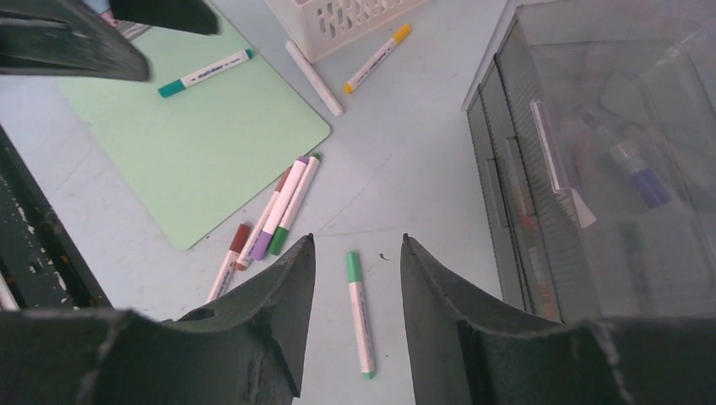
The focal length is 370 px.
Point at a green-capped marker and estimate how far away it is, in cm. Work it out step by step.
Pixel: (304, 183)
Opposite edges: (272, 254), (316, 153)
Apparent span = √((316 − 272)² + (254 − 153)²) = 110 px
True span ≈ 12.0 cm
Depth = focal length × true span ÷ apparent span = 370 × 12.0 ÷ 110 = 40.4 cm
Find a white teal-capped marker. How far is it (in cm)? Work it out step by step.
Pixel: (195, 78)
Opposite edges: (159, 94), (252, 51)
Apparent span = √((252 − 159)² + (94 − 51)²) = 102 px
True span ≈ 12.5 cm
Depth = focal length × true span ÷ apparent span = 370 × 12.5 ÷ 102 = 45.3 cm
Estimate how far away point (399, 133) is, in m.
0.428
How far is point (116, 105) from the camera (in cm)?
44.6
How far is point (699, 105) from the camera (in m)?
0.313
